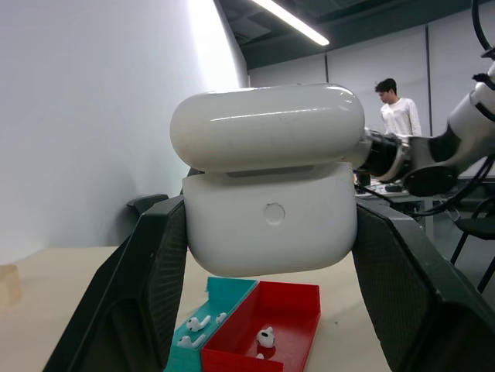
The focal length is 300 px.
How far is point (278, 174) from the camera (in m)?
0.088
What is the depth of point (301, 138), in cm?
7.7
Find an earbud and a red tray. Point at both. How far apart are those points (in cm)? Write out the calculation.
Earbud: at (193, 325), depth ≈ 38.3 cm
Red tray: at (282, 306), depth ≈ 40.7 cm
Offset across the image ≈ 11.7 cm
Depth offset = 40.7 - 38.3 = 2.4 cm
Straight-line distance = √(offset across the image² + depth offset²) = √(11.7² + 2.4²) = 11.9 cm
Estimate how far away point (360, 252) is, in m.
0.091
